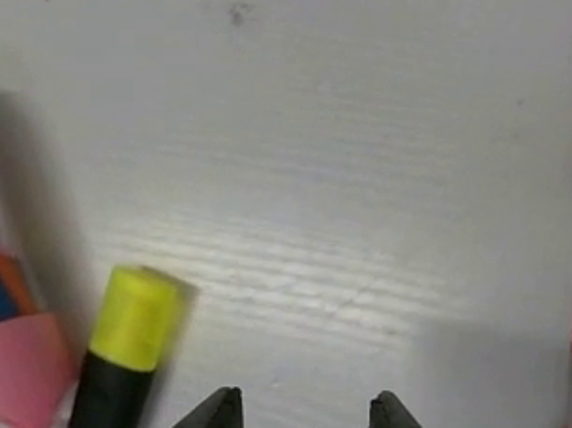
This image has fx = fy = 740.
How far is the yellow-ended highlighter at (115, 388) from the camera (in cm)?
27.1
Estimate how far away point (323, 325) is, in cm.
25.7
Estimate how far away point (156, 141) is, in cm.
27.2
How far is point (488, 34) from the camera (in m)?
0.237
